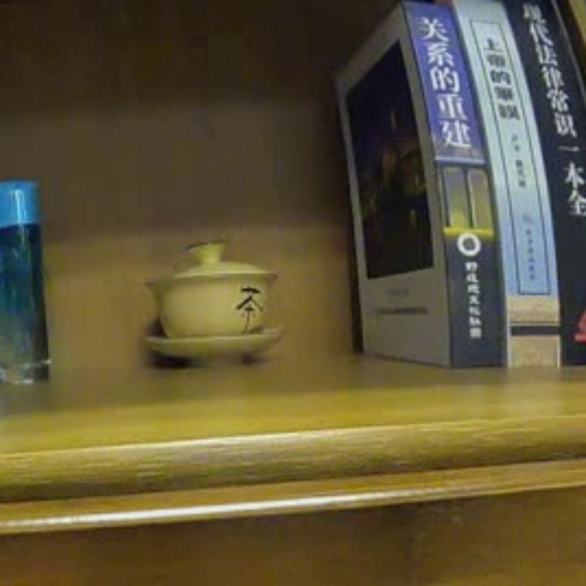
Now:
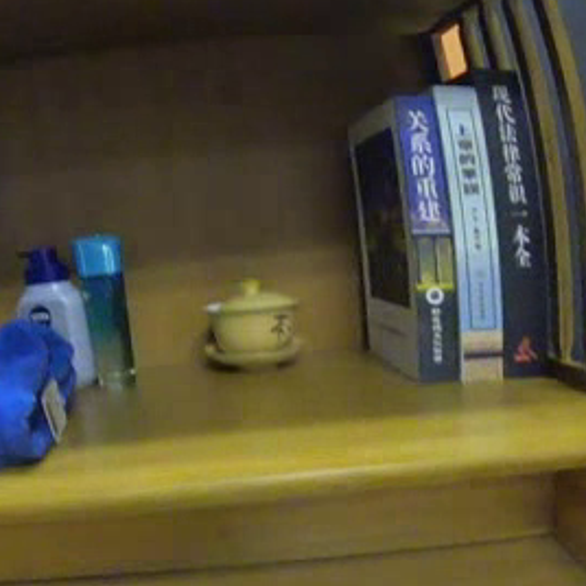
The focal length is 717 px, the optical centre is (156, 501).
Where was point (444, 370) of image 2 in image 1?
[484, 349]
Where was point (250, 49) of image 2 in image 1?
out of view
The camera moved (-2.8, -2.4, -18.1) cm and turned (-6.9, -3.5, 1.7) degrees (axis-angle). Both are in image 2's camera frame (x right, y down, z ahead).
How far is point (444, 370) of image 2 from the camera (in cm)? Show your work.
Match in image 1: (484, 349)
Lens distortion: too large to triangulate
Estimated depth ≈ 50.0 cm
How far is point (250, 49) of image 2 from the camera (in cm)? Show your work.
Match in image 1: out of view, so can't triangulate
Estimated depth ≈ 56.3 cm
